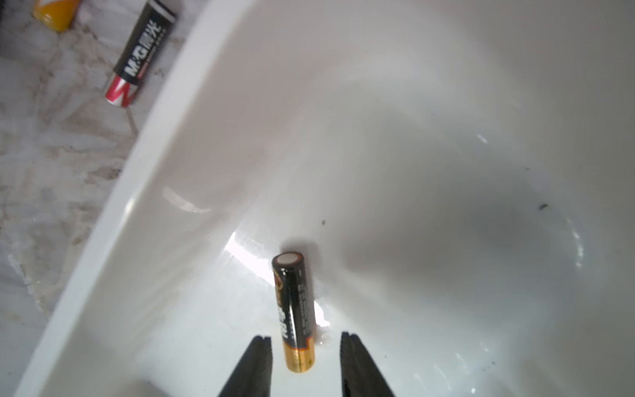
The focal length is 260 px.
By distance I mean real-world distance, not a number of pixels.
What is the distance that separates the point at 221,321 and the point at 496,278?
12.7 cm

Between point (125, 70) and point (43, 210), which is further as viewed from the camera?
point (43, 210)

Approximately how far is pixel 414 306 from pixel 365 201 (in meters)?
0.051

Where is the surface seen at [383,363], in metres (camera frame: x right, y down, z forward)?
(0.032, 0.075, 0.129)

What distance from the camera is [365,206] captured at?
0.111m

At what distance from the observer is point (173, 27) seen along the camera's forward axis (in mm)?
103

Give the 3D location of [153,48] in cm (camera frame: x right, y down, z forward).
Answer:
(-6.5, -5.5, 10.1)

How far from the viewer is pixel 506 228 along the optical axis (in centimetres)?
11.0

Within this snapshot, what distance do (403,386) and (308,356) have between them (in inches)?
2.02

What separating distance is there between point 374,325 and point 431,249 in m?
0.043

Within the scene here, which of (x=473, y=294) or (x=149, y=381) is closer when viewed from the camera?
(x=473, y=294)

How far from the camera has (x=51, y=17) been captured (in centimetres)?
9.7

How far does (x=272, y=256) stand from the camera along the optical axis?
0.119 metres

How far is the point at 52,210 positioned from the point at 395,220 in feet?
0.538

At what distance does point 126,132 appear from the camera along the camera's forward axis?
0.114 metres

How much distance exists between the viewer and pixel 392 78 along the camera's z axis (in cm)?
9.9

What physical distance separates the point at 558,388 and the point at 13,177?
0.913ft

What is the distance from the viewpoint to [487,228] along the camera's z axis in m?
0.110

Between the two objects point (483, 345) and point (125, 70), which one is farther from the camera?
point (483, 345)

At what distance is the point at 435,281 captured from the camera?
117mm

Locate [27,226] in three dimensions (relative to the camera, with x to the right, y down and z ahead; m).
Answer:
(-0.148, 0.013, 0.127)
